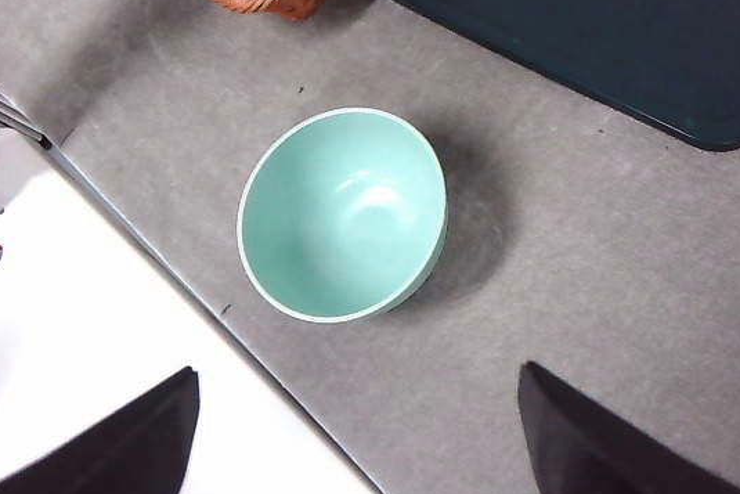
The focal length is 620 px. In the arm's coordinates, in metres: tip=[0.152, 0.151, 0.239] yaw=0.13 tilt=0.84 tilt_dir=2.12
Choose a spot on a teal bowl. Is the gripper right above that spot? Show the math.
Teal bowl: pixel (342, 205)
Where the gripper would land: (536, 446)
Offset right in the image ≈ -0.101 m
Offset up in the image ≈ 0.140 m
Image right, in the arm's axes = (cos(yaw), sin(yaw)) = (cos(0.13), sin(0.13)) = (0.992, 0.130)
Image up, in the arm's axes = (-sin(yaw), cos(yaw)) = (-0.130, 0.992)
Move = offset right × image right + offset up × image up = -0.101 × (0.992, 0.130) + 0.140 × (-0.130, 0.992) = (-0.118, 0.126) m
Target = tip + move = (0.152, 0.151) + (-0.118, 0.126) = (0.034, 0.277) m
Length of the move = √((-0.118)² + 0.126²) = 0.173 m
Lined up (within 0.02 m)? 0.173 ≥ 0.02, so no
